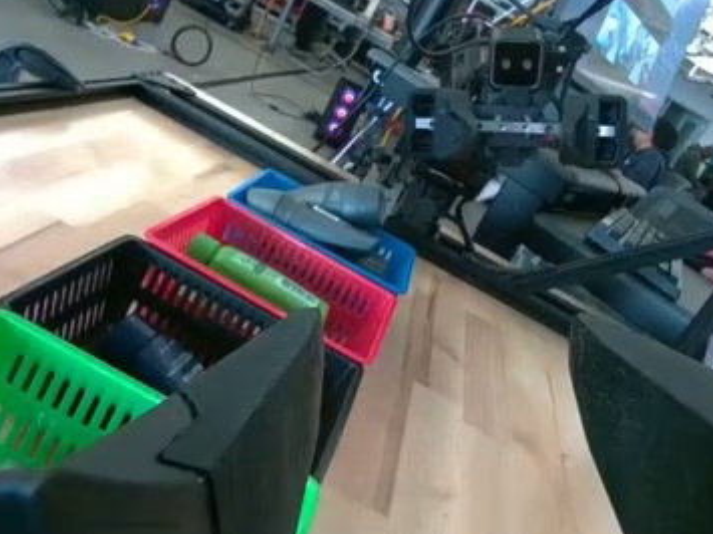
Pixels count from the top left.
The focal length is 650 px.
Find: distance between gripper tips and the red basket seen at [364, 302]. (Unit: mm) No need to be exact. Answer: 346 millimeters
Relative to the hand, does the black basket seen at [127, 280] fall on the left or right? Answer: left
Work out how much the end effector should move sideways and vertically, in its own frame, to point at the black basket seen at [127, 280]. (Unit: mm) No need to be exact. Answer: left by 154 millimeters, down by 94 millimeters
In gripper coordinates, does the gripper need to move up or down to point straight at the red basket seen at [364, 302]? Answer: down
